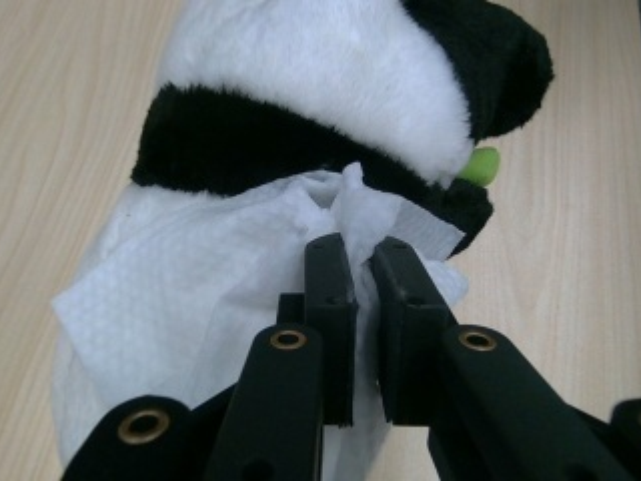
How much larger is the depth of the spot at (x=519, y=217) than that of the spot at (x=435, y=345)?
6.3 inches behind.

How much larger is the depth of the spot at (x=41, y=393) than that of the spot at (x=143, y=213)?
3.6 inches behind.

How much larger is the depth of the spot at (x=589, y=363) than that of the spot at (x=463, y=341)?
5.2 inches behind.

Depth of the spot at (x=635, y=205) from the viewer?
About 9.1 inches.

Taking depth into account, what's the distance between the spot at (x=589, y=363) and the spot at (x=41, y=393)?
Around 10.6 inches, point to point.

